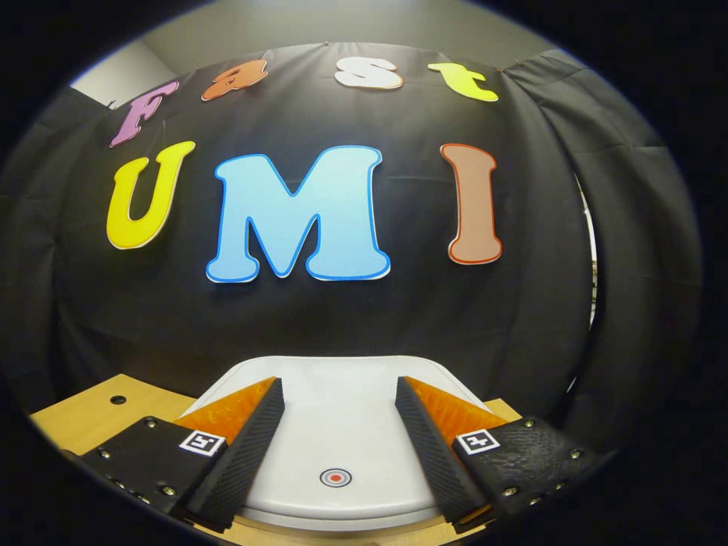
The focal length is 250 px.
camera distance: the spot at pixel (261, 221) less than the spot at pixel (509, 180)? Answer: yes
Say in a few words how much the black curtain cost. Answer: Can't tell from the photo.
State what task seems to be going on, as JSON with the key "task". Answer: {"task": "positioning an open two-finger gripper over a white object on a table"}
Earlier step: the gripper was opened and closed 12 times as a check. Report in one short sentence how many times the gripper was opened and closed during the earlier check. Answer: The gripper was opened and closed 12 times.
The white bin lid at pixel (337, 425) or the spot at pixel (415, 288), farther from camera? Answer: the spot at pixel (415, 288)
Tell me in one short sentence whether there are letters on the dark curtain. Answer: Yes, there are colourful letters on the dark curtain.
